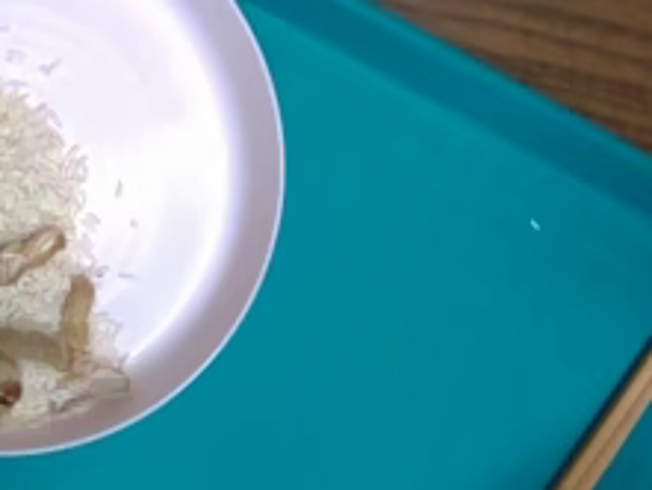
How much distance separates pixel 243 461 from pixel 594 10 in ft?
0.74

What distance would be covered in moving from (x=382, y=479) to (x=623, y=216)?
145 mm

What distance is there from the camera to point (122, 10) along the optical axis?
1.063 ft

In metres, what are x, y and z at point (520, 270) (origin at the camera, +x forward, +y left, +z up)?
(0.405, -0.073, -0.011)

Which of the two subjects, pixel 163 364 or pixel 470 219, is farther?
pixel 470 219

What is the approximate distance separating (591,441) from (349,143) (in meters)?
0.16

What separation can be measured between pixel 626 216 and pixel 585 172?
0.03 meters

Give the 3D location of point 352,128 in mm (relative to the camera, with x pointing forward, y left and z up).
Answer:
(371, -8, 42)

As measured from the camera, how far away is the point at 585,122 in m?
0.40

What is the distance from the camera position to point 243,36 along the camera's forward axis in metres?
0.33

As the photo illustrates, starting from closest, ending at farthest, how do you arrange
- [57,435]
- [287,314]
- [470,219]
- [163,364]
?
[57,435]
[163,364]
[287,314]
[470,219]

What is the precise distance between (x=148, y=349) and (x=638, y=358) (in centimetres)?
21.3

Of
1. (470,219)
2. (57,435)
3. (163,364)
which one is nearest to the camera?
(57,435)

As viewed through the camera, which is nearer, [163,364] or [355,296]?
[163,364]

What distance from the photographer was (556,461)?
41.4cm

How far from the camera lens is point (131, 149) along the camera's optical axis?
0.33m

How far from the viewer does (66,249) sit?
31.5cm

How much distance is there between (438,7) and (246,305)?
13.9 centimetres

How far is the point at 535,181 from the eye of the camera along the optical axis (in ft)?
1.33

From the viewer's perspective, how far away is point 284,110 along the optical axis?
1.179 ft

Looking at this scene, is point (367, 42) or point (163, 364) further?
point (367, 42)

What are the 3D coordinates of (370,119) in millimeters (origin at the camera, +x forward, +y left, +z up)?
(374, -14, 46)

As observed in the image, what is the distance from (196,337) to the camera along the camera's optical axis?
1.090 feet
